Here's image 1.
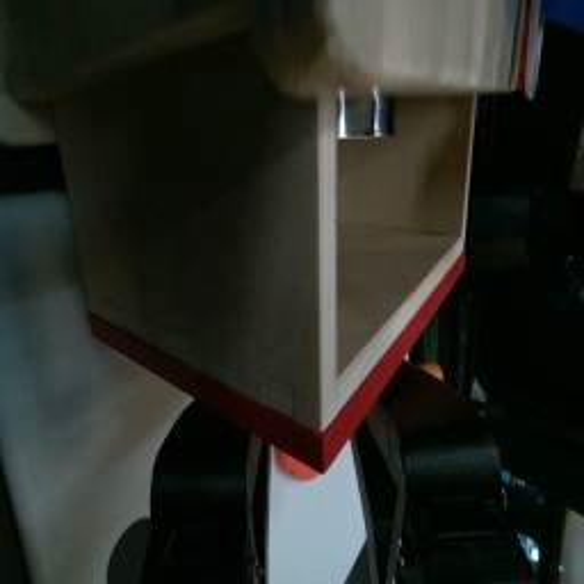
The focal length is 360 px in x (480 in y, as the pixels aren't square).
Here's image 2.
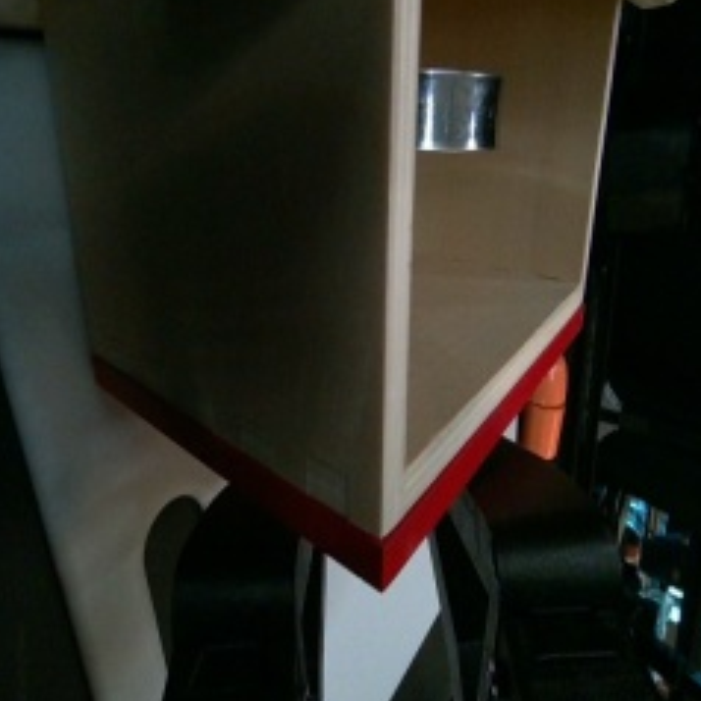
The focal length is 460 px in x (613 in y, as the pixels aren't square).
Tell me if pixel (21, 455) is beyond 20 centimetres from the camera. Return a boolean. False
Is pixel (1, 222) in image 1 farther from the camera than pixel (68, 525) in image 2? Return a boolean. False
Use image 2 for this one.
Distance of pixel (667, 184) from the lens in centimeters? 41.9
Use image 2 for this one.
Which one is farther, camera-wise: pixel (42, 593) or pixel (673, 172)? pixel (673, 172)
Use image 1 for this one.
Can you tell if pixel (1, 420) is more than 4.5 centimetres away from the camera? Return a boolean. True
